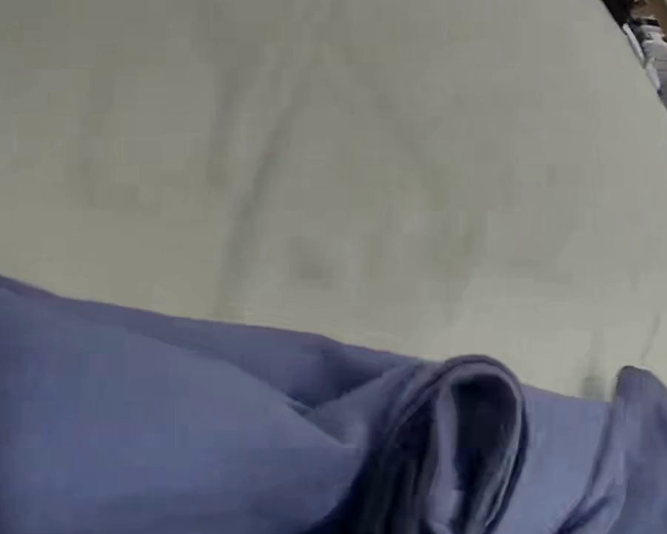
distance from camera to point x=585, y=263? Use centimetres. 23.3
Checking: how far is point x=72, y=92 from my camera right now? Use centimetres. 9.3
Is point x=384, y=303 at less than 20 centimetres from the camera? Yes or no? yes
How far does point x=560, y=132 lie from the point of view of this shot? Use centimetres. 26.3
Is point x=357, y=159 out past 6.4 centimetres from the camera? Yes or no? yes
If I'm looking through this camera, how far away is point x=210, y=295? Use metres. 0.101
